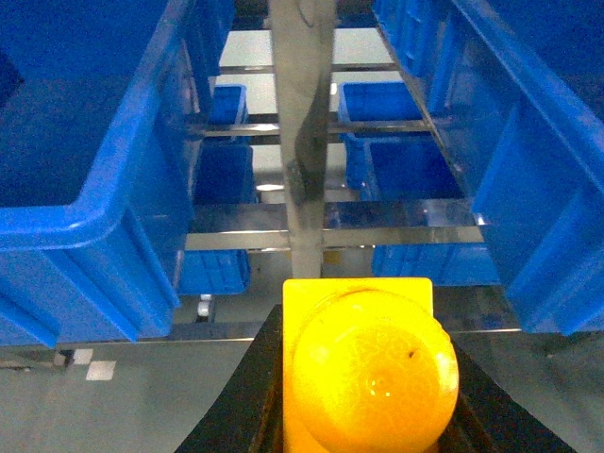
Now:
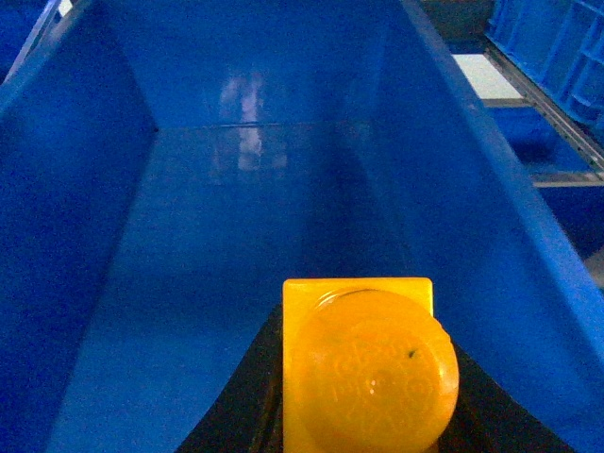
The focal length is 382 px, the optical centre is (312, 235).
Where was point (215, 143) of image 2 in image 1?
[69, 96]
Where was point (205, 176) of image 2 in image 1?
[48, 122]
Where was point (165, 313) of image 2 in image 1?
out of view
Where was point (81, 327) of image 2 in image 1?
out of view
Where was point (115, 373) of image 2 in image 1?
out of view
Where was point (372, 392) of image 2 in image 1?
moved
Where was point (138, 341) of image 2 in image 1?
out of view
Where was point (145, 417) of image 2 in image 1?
out of view
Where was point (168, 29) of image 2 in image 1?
out of view
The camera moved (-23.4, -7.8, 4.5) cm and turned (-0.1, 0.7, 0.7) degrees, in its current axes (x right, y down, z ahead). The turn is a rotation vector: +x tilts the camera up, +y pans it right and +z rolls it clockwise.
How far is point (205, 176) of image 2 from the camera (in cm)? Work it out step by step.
Match in image 1: (48, 122)
Lens distortion: small
Without the rotation = (48, 122) rotated by (0.1, -0.7, -0.7) degrees = (40, 124)
Shift in x = 40 - 205 = -165 px
Pixels from centre = 40 - 312 = -272 px
Depth = (focal length × move right - pixels from centre × move ahead) / shift = (382 × (-23.4) - (-272) × 4.5) / (-165) = (-8938.8 - (-1224)) / (-165) = -7714.8 / (-165) = 46.8 cm
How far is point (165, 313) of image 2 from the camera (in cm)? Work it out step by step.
Match in image 1: out of view, so can't triangulate
Depth ≈ 34.3 cm
